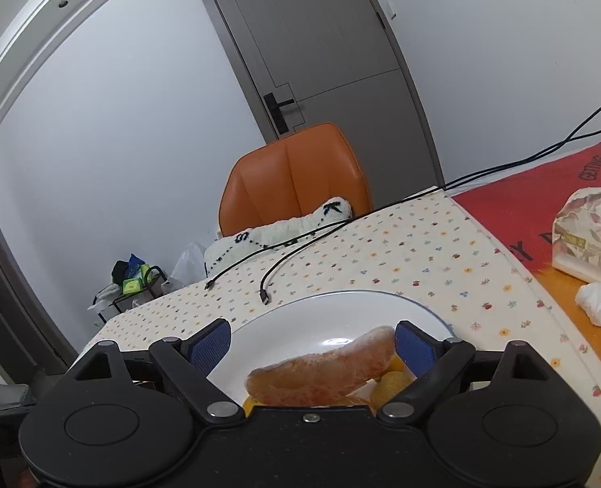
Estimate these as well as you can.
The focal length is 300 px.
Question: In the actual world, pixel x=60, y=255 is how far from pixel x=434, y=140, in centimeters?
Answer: 281.5 centimeters.

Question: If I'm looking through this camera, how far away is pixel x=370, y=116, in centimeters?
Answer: 148.3 centimeters.

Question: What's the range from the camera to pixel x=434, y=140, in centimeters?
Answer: 147.4 centimeters.

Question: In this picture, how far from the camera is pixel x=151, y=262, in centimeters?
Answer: 186.6 centimeters.

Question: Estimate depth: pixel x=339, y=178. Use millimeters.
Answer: 719 millimeters.

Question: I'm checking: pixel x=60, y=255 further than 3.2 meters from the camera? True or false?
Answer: False.

